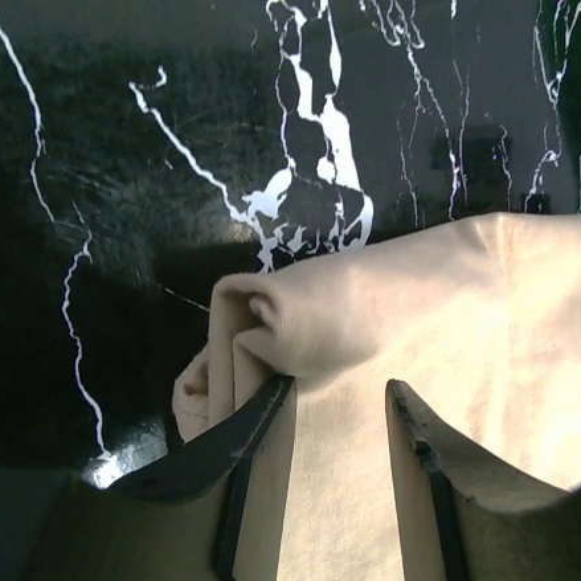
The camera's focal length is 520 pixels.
sideways offset the tan cloth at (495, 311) vs gripper
Give it in cm.
right: 6.2 centimeters
if the hand moves 10 centimeters straight ahead, does it still fall short of the tan cloth
Answer yes or no.
no
